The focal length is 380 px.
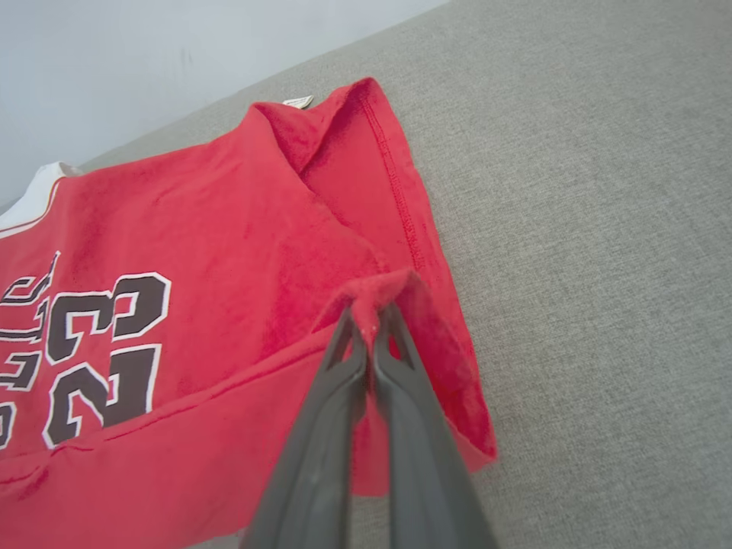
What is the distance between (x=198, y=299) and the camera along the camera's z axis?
0.681 ft

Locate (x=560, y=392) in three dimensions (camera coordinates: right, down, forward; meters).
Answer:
(0.075, 0.045, 0.136)

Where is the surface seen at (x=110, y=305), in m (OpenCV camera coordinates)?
(-0.149, 0.018, 0.224)

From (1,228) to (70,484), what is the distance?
25.3 cm

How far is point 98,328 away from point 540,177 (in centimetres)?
25.7

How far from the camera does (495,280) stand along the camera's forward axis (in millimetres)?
166

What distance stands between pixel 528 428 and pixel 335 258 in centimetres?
11.4

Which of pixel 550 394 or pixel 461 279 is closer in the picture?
pixel 550 394

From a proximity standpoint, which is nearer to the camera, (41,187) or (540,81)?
(540,81)

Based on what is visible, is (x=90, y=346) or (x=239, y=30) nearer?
(x=90, y=346)

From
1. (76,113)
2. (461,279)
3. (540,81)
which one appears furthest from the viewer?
(76,113)

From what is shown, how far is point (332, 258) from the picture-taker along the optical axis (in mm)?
188

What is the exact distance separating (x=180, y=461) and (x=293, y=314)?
0.078 m

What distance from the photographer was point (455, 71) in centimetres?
26.2

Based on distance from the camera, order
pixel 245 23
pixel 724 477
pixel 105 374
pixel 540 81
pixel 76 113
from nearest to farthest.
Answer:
1. pixel 724 477
2. pixel 105 374
3. pixel 540 81
4. pixel 245 23
5. pixel 76 113

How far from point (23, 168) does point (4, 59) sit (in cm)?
15.7

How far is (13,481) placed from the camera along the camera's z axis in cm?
17.6

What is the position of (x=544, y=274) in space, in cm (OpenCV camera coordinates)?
(7.9, 0.0, 16.1)

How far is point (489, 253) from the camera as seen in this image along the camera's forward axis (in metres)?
0.174

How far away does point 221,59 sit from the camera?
0.483 meters

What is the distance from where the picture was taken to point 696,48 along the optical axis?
21.5cm

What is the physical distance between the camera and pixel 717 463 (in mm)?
112

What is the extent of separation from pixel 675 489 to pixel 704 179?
13.8 centimetres
